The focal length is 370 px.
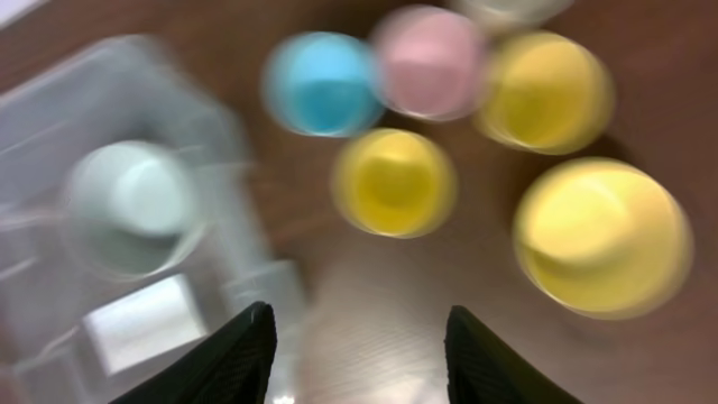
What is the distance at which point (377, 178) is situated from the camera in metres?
0.279

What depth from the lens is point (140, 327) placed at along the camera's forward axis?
0.389 meters

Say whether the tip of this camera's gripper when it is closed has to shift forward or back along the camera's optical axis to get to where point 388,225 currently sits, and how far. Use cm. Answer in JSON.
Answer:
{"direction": "forward", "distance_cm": 17.8}

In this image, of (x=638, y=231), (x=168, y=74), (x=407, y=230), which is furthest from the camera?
(x=168, y=74)

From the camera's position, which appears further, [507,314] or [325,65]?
[507,314]

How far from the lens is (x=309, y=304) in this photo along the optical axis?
366 mm

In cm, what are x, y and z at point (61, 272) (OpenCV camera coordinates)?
(-32.7, 7.9, 40.0)

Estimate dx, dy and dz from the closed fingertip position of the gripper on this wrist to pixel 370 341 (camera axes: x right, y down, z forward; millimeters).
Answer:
(15, 105, 265)

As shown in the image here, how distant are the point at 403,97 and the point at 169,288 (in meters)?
0.309

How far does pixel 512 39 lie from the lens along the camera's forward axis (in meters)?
0.261

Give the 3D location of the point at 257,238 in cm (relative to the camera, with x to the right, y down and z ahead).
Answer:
(-9.9, 3.8, 36.9)

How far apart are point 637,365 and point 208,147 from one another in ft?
1.498

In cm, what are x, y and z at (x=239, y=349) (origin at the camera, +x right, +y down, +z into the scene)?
(-2.2, 2.8, 6.9)

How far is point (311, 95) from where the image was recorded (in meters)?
0.284

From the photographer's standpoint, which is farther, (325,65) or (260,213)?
(260,213)

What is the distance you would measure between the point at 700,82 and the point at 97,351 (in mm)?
646

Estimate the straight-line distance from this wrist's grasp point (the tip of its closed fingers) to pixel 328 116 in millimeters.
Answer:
209

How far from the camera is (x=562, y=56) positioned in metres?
0.251

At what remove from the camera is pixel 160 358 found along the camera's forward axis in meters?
0.388

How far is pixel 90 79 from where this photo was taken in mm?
350

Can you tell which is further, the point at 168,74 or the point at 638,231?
the point at 168,74

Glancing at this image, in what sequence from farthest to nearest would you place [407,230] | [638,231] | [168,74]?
1. [168,74]
2. [638,231]
3. [407,230]

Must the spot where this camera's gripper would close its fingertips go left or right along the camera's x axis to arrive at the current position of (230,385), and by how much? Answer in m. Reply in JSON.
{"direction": "left", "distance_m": 0.021}

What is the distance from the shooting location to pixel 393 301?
355 mm

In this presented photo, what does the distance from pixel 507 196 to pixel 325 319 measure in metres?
0.211

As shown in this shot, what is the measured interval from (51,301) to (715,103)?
2.243 ft

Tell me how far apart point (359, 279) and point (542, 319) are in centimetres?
17.4
